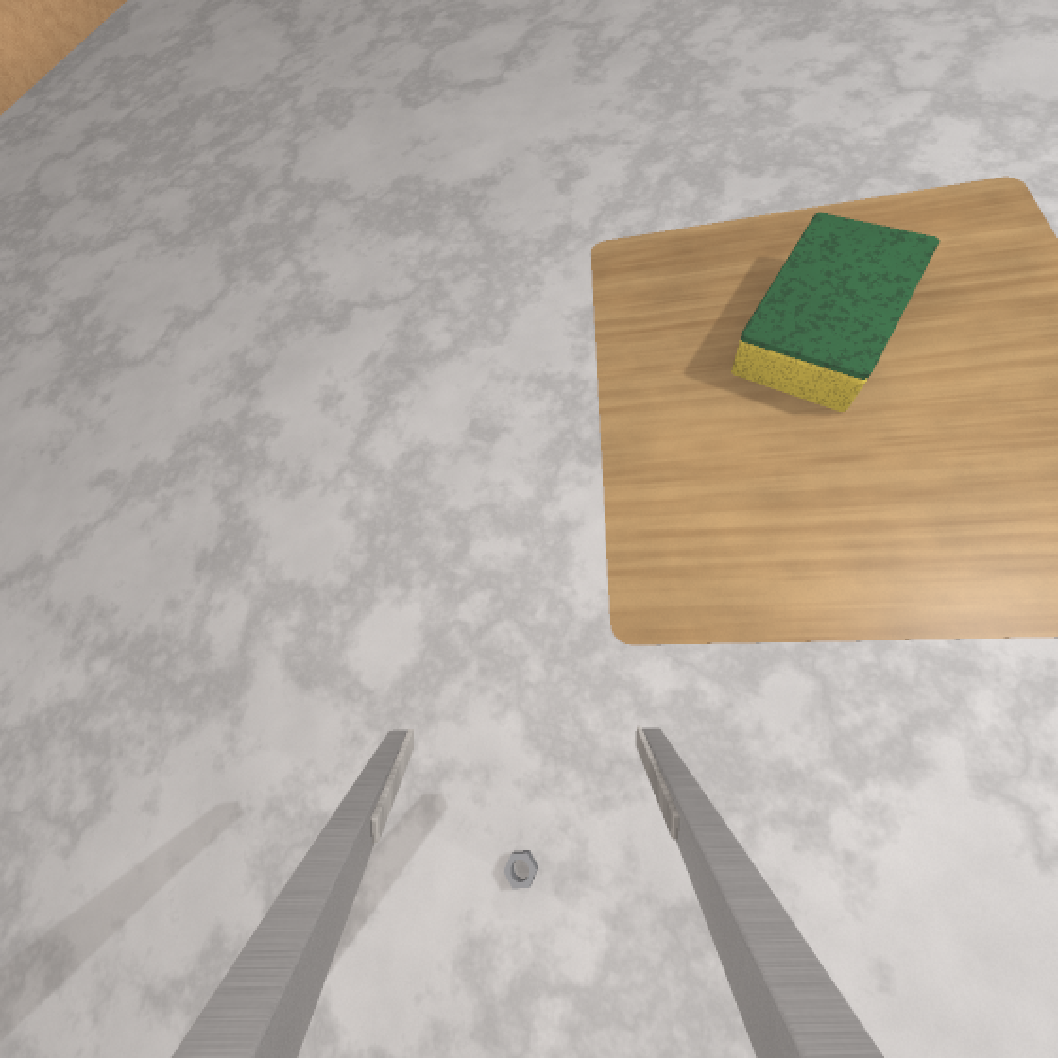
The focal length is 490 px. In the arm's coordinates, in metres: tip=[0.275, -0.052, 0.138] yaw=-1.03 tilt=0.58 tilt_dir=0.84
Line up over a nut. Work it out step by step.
Nut: pixel (512, 875)
Where the gripper would land: (563, 738)
Error right in the image ≈ -0.024 m
Error up in the image ≈ -0.056 m
Image right, in the arm's axes = (cos(yaw), sin(yaw)) = (cos(-1.03), sin(-1.03)) = (0.515, -0.857)
Image up, in the arm's axes = (-sin(yaw), cos(yaw)) = (0.857, 0.515)
Move = error right × image right + error up × image up = -0.024 × (0.515, -0.857) + (-0.056) × (0.857, 0.515) = (-0.060, -0.008) m
New position = tip + move = (0.275, -0.052) + (-0.060, -0.008) = (0.215, -0.060) m
Distance to move = √((-0.060)² + (-0.008)²) = 0.061 m
Lined up already (within 0.02 m)? 0.061 ≥ 0.02, so no
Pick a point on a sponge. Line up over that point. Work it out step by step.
Sponge: pixel (832, 308)
Where the gripper would land: (563, 738)
Error right in the image ≈ 0.159 m
Error up in the image ≈ 0.214 m
Image right, in the arm's axes = (cos(yaw), sin(yaw)) = (cos(-1.03), sin(-1.03)) = (0.515, -0.857)
Image up, in the arm's axes = (-sin(yaw), cos(yaw)) = (0.857, 0.515)
Move = error right × image right + error up × image up = 0.159 × (0.515, -0.857) + 0.214 × (0.857, 0.515) = (0.265, -0.026) m
New position = tip + move = (0.275, -0.052) + (0.265, -0.026) = (0.540, -0.078) m
Distance to move = √(0.265² + (-0.026)²) = 0.266 m
Lined up already (within 0.02 m)? 0.266 ≥ 0.02, so no
